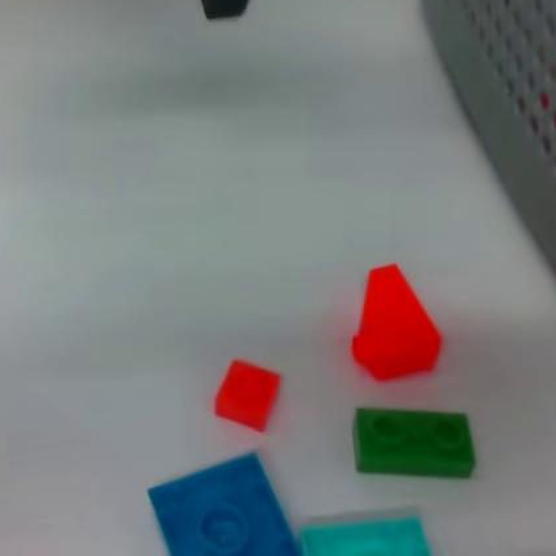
### how far the red wedge seen at <396, 325> from the green block seen at <414, 439>
Roughly is fine.
Roughly 3 centimetres.

### length the green block seen at <414, 439> please
Roughly is fine.
Probably 3 centimetres.

### Across, is the green block seen at <414, 439> bigger than 3 centimetres?
No

### How far away from the viewer does the red wedge seen at <396, 325> sit? Roughly is fine.
About 24 centimetres.

